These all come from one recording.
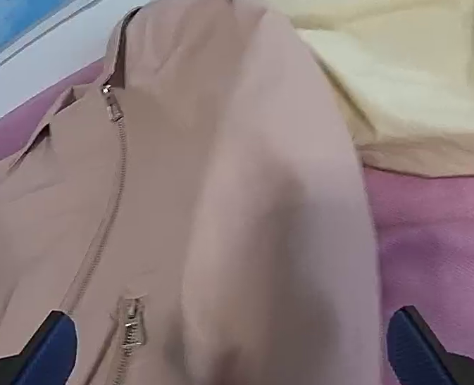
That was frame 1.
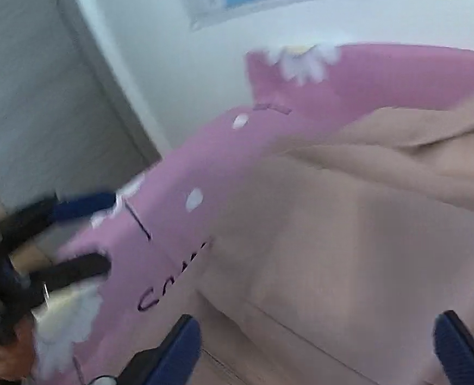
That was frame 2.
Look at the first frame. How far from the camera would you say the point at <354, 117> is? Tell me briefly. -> 9.5 in from the camera.
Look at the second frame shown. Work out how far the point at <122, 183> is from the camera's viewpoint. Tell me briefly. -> Depth: 55.7 in.
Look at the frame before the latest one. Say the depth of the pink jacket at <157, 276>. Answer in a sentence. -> I'd say 10.7 in.
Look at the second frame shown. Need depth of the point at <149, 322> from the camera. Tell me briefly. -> 9.5 in, roughly.
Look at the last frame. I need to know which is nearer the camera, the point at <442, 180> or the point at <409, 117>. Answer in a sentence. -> It looks like the point at <442, 180> is nearer.
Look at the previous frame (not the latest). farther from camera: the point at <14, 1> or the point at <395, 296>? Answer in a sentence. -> The point at <14, 1> is more distant.
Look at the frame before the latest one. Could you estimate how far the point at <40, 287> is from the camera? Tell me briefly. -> Roughly 12.9 in from the viewpoint.
